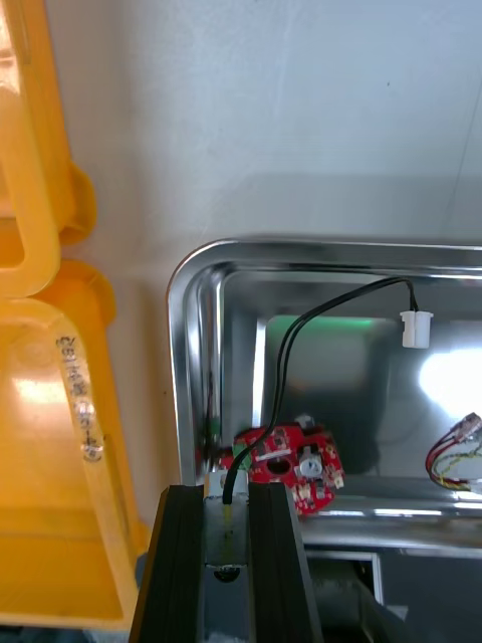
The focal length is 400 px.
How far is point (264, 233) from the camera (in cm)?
22.9
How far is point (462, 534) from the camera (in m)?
0.32
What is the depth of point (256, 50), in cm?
18.8
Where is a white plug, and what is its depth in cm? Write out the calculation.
Location: (414, 328)
Opposite edges: (416, 311), (416, 348)
Size in pixels = 348 - 311 = 37 px
True size ≈ 2.4 cm
Distance = focal length · true size / size in pixels = 400 · 2.4 / 37 = 25.9 cm
